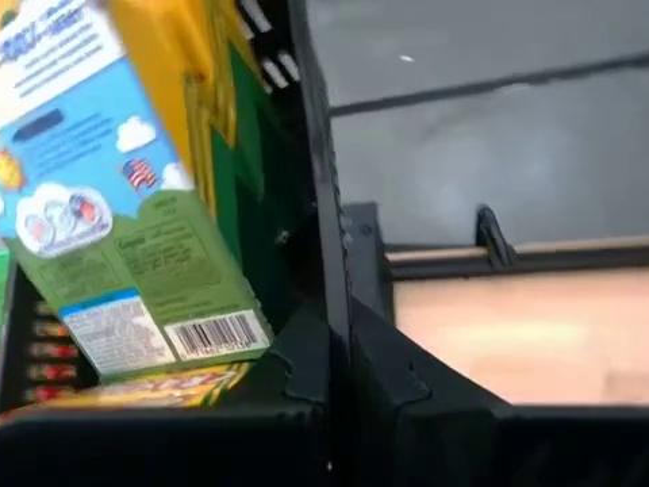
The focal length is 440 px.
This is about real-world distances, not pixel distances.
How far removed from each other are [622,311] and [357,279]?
281mm

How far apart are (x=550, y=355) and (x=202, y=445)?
46.5 cm

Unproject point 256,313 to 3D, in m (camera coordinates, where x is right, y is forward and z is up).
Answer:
(-0.017, 0.110, -0.018)

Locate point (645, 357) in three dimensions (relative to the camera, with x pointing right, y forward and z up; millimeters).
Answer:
(288, 414, -103)

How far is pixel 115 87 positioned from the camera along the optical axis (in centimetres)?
9.1

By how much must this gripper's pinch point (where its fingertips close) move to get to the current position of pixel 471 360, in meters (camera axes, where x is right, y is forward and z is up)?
(0.141, 0.333, -0.097)

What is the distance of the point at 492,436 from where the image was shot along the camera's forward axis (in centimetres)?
3.9

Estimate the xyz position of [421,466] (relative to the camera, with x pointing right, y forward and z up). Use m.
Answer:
(0.012, 0.055, -0.027)

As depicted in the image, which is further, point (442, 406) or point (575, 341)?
point (575, 341)

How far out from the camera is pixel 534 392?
416 millimetres

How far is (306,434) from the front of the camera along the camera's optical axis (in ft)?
0.11

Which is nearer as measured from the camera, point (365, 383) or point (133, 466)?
point (133, 466)

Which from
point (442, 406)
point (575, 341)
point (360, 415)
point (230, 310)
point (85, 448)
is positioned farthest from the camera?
point (575, 341)

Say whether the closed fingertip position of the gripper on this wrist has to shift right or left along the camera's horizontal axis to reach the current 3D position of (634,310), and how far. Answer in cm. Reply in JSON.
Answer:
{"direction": "right", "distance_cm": 29.3}

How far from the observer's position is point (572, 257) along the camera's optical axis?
0.47 m

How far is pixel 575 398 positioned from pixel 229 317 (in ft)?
1.33

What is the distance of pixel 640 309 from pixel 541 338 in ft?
0.31

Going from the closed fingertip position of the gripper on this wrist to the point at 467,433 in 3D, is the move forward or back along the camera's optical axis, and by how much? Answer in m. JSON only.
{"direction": "back", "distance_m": 0.066}

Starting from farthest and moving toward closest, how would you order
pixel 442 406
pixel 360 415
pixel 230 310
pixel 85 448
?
pixel 230 310, pixel 360 415, pixel 442 406, pixel 85 448

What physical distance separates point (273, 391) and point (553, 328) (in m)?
0.45

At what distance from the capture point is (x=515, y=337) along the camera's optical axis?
447mm

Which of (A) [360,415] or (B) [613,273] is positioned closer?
(A) [360,415]

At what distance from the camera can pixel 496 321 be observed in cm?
45.8

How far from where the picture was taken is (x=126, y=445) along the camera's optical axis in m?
0.03

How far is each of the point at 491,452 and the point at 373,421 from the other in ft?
0.12

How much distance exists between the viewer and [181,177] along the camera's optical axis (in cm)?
9.8

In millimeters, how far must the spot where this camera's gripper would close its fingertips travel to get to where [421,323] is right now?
382
